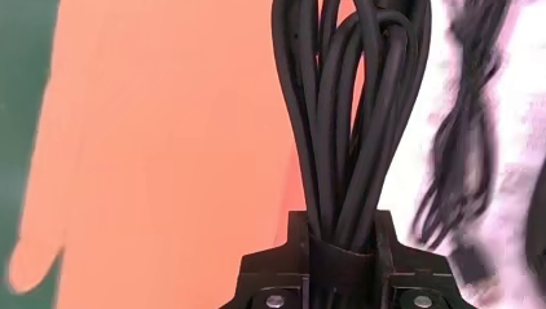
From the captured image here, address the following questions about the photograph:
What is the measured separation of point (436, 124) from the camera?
269 mm

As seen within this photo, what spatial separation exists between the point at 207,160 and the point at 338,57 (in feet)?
0.633

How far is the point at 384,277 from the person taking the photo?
5.11 inches

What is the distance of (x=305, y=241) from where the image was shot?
0.490 feet

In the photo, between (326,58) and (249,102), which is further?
(249,102)

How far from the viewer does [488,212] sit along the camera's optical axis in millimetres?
250

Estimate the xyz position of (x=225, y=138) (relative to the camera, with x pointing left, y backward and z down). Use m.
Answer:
(0.026, -0.319, -0.008)

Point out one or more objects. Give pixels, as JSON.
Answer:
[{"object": "data cable", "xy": [334, 97]}]

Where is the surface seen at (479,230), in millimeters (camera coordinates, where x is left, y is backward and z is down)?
(-95, -252, 35)

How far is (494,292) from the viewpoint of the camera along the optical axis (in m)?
0.244

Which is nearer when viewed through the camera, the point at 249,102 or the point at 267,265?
the point at 267,265

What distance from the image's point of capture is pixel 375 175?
144mm

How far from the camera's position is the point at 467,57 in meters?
0.261

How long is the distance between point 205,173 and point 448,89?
14.2 centimetres

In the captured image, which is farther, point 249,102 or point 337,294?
point 249,102

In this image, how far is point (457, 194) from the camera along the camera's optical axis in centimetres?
26.0

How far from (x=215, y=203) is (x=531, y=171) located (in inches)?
6.60
